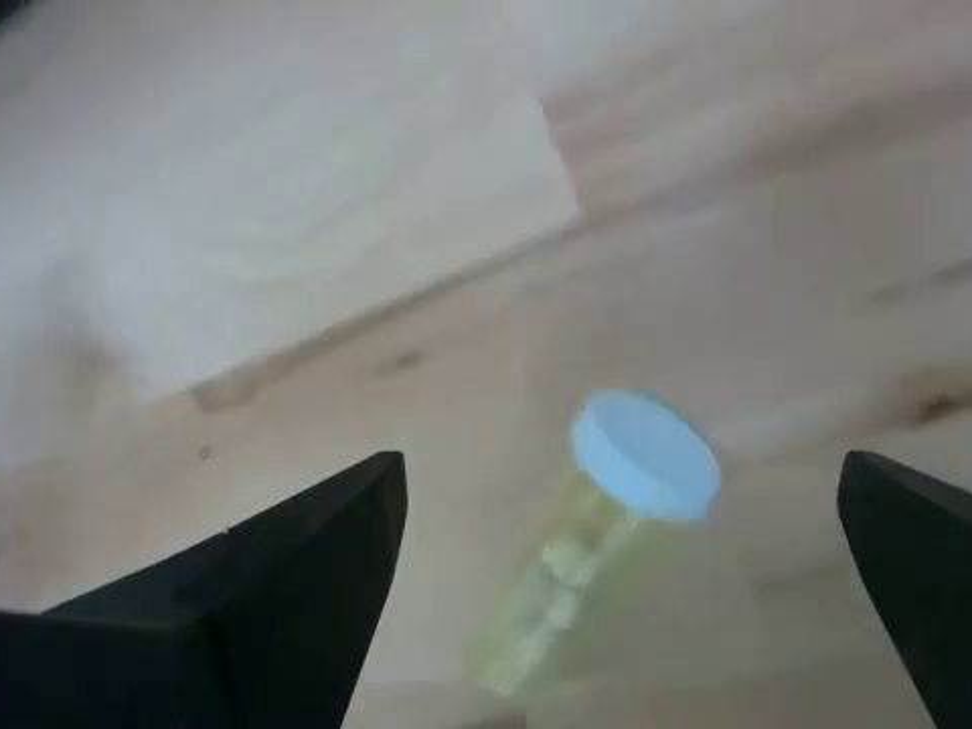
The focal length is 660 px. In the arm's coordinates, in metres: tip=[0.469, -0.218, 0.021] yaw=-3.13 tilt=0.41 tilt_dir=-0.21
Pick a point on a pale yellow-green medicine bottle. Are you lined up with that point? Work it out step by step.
Pale yellow-green medicine bottle: pixel (646, 474)
Spot straight below the gripper: (659, 436)
Gap right in the image ~ -0.002 m
Gap up in the image ~ -0.008 m
Image right, in the arm's axes = (cos(yaw), sin(yaw)) = (cos(-3.13), sin(-3.13)) = (-1.000, -0.012)
Image up, in the arm's axes = (-sin(yaw), cos(yaw)) = (0.012, -1.000)
Move = gap right * image right + gap up * image up = -0.002 * (-1.000, -0.012) + (-0.008) * (0.012, -1.000) = (0.002, 0.008) m
Goal = tip + move = (0.469, -0.218) + (0.002, 0.008) = (0.471, -0.210) m
Length of the move = sqrt(0.002**2 + 0.008**2) = 0.008 m
Lined up (within 0.02 m)? 0.008 < 0.02, so yes
